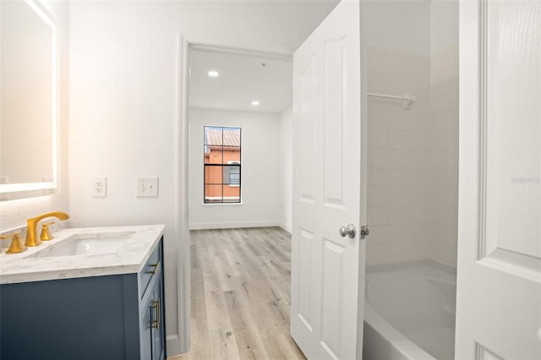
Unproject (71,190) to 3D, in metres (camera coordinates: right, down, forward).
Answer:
(-1.21, 0.06, 1.68)

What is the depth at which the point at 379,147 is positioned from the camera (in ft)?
6.93

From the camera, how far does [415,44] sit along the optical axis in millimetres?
2189

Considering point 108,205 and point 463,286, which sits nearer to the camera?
point 463,286

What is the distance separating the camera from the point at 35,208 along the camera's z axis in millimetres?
1360

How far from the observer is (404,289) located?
2.00 meters

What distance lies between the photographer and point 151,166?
1776 millimetres

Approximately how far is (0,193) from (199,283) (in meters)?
2.24

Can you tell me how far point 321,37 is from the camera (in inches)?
61.9

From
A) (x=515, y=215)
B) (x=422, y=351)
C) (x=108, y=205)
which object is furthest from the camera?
(x=108, y=205)

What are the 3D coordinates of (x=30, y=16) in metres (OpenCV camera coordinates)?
(-1.12, -0.76, 1.29)

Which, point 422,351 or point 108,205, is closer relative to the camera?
point 422,351

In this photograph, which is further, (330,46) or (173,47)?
(173,47)

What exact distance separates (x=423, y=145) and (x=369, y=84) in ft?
2.16

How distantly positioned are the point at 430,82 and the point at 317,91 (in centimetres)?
119

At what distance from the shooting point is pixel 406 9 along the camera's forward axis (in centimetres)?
217

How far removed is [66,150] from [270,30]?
153cm

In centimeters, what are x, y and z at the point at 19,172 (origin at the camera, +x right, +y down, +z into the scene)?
(-110, -3, 120)

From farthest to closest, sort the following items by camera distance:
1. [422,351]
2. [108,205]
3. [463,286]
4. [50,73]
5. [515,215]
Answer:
1. [108,205]
2. [50,73]
3. [422,351]
4. [463,286]
5. [515,215]

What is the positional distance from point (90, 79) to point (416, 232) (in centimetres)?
254

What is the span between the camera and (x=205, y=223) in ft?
19.8

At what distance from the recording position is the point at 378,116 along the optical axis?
211 cm

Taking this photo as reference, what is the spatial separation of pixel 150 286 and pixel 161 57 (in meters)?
1.39
